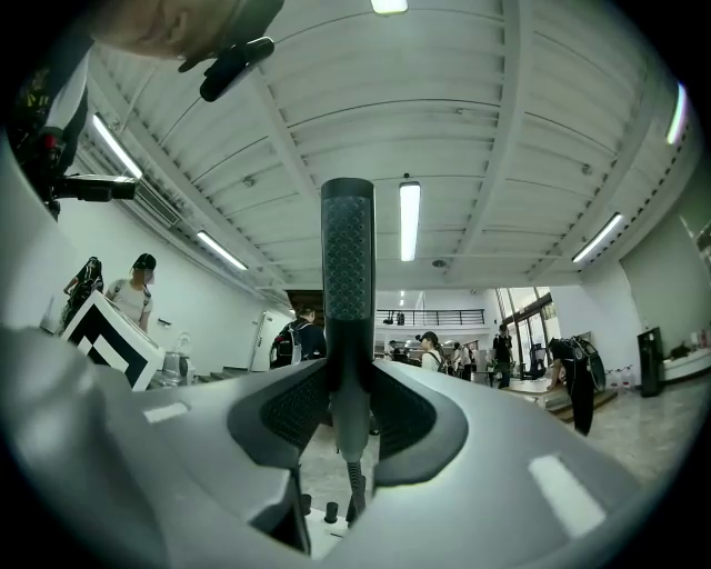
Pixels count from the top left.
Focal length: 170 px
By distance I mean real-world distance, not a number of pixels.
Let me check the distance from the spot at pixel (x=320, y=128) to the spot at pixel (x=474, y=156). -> 4.8 ft
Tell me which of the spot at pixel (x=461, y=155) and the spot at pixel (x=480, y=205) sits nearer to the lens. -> the spot at pixel (x=461, y=155)
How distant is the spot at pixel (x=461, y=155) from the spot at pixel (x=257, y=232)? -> 10.2 ft
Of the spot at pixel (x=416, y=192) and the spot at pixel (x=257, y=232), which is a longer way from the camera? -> the spot at pixel (x=257, y=232)
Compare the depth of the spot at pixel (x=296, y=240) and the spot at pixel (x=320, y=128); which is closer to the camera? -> the spot at pixel (x=320, y=128)
